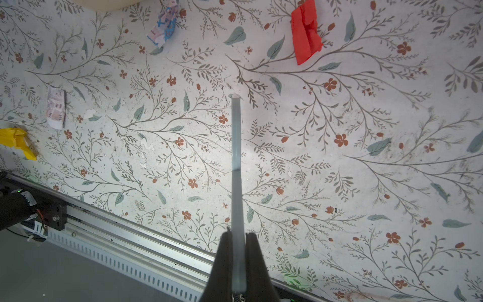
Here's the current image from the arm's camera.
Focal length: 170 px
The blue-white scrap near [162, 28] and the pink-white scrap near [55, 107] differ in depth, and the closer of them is the blue-white scrap.
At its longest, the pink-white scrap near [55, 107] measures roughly 2.9 in.
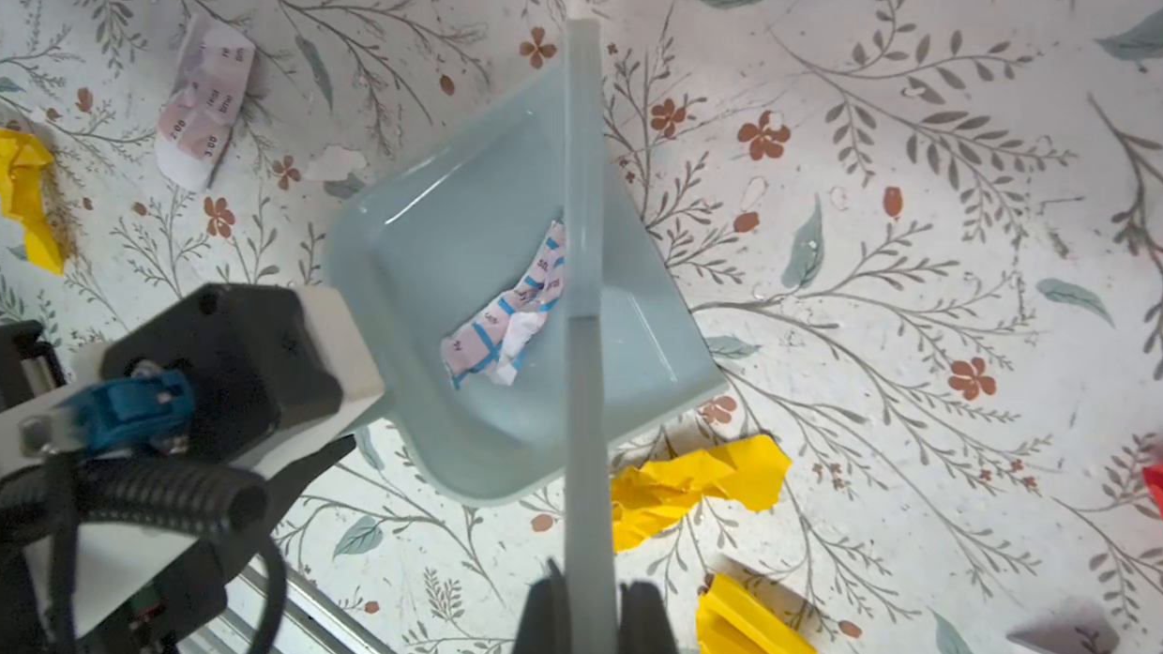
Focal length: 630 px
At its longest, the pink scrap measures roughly 2.9 in.
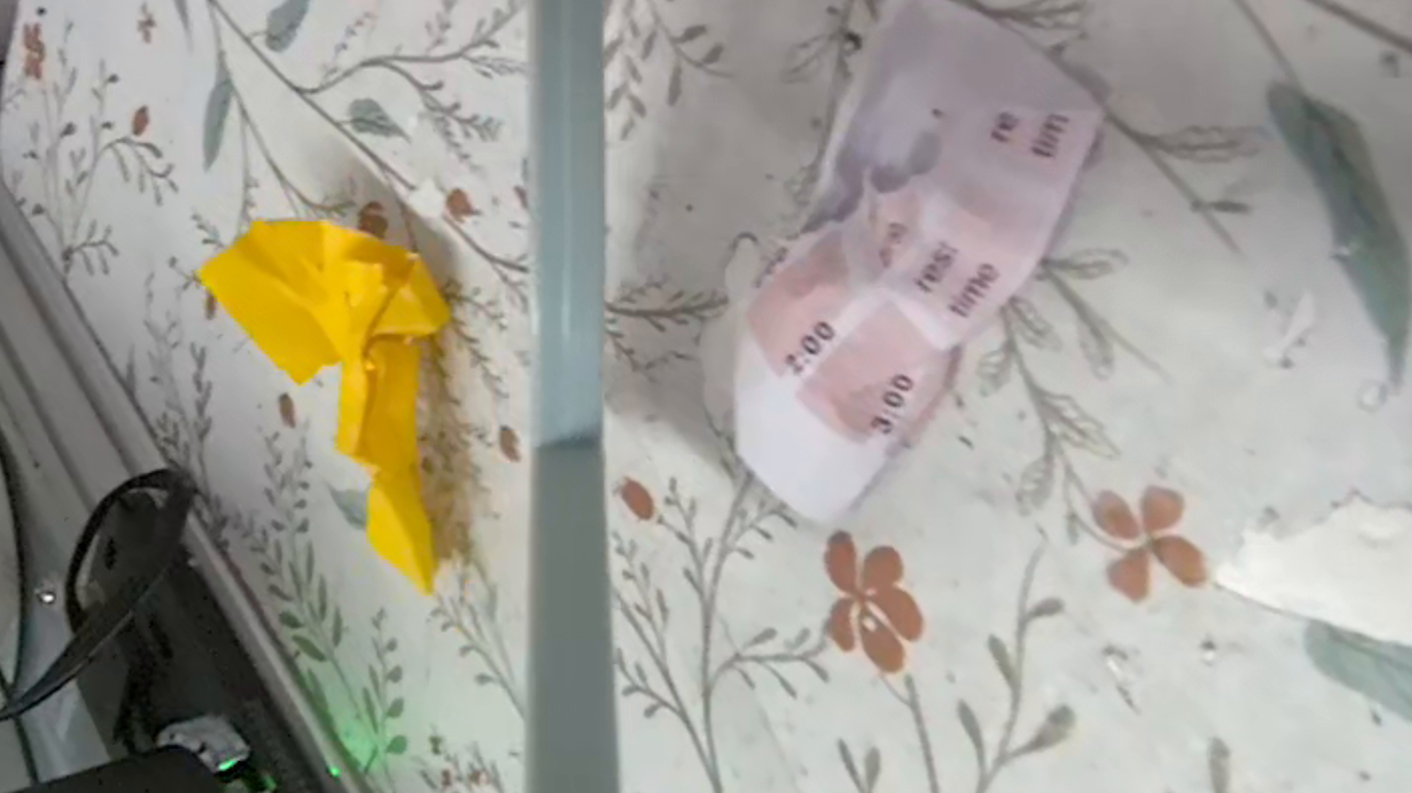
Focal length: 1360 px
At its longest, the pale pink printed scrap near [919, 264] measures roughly 2.9 in.
